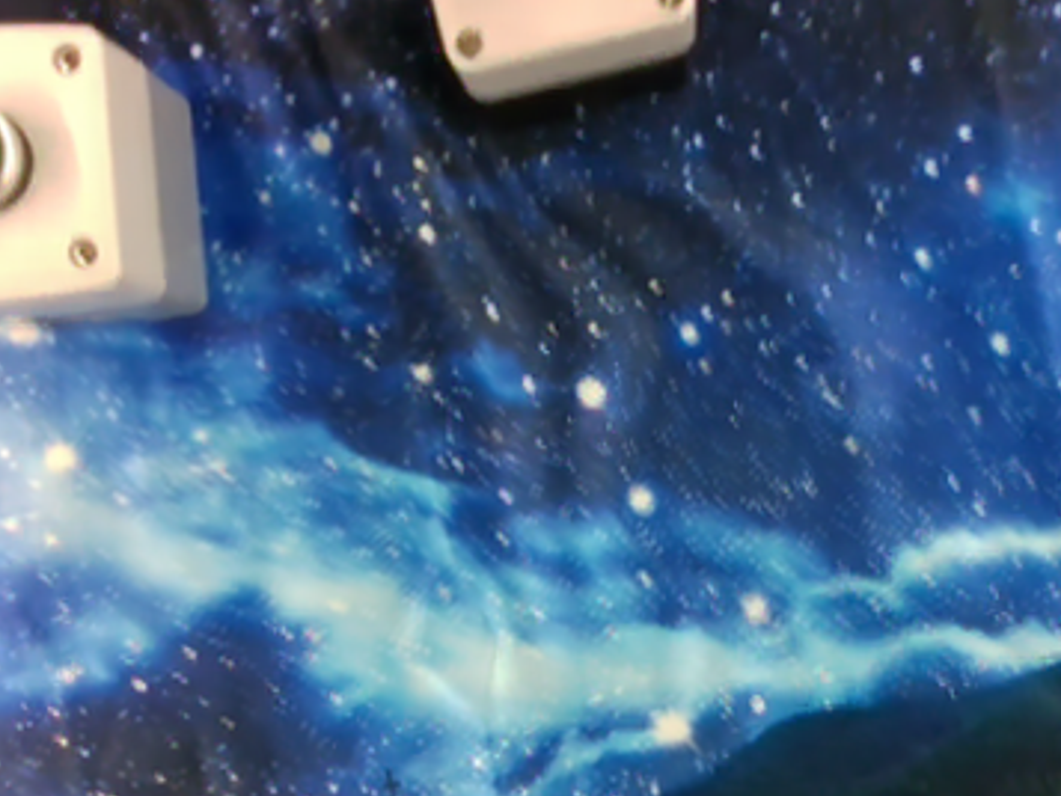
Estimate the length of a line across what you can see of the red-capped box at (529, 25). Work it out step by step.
Physical span ≈ 7.2 cm
Opposite edges: (438, 25), (696, 25)
Span in the image = 696 − 438 = 258 px
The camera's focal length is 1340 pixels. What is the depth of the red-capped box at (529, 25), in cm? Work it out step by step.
Depth = focal length × physical span / span in the image = 1340 × 7.2 / 258 = 37.4 cm
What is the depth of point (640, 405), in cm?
44.2
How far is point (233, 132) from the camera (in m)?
0.436
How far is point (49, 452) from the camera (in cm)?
43.7
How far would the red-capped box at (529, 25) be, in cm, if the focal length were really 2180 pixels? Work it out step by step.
Depth = focal length × physical span / span in the image = 2180 × 7.2 / 258 = 60.8 cm
